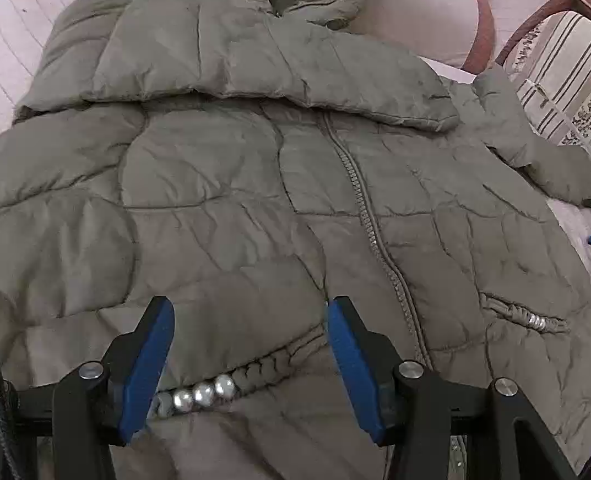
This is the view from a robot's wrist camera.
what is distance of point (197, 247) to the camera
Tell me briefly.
Along the camera's viewing axis, point (197, 247) is 160 mm out.
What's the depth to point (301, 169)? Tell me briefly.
Point (301, 169) has a depth from the camera of 218 mm.
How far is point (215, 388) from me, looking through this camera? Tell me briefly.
The z-distance from the camera to point (215, 388) is 126 mm.
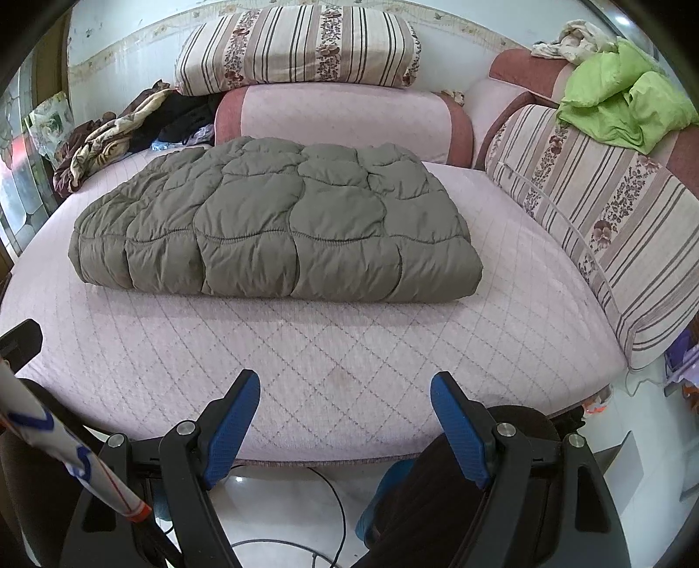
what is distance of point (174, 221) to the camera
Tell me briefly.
Along the camera's viewing axis, point (174, 221) is 223 mm out.
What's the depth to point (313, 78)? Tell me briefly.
Point (313, 78) has a depth from the camera of 589 mm.
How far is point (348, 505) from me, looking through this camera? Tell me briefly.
The z-distance from the camera to point (348, 505) is 473 mm.
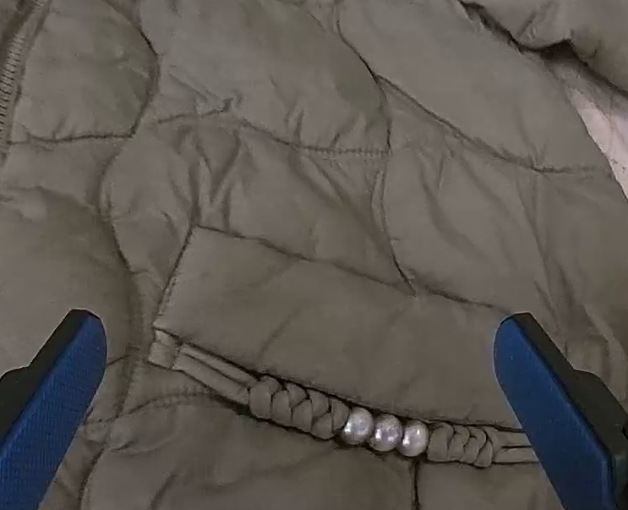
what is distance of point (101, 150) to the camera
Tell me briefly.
Along the camera's viewing axis, point (101, 150) is 169 mm out.
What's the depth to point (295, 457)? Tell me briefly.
Point (295, 457) has a depth from the camera of 138 mm.
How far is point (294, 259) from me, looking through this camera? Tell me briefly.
The z-distance from the camera to point (294, 259) is 165 mm.
